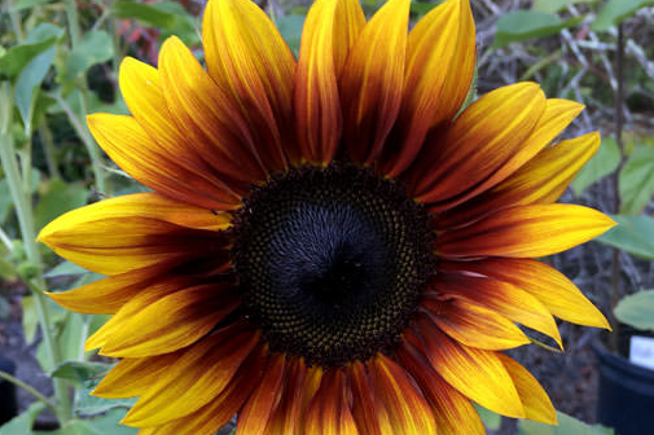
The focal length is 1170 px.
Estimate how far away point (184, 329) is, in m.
0.305
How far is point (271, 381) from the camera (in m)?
0.320
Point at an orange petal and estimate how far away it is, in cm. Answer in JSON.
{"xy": [433, 78], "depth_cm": 29.2}
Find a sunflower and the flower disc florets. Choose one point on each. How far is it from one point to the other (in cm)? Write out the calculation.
Sunflower: pixel (328, 249), depth ≈ 32.1 cm
Flower disc florets: pixel (332, 263), depth ≈ 32.2 cm
Difference in the image plane ≈ 0.4 cm
Depth difference = 32.2 − 32.1 = 0.1 cm
Total distance = √(difference in the image plane² + depth difference²) = √(0.4² + 0.1²) = 0.4 cm
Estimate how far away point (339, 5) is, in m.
0.290
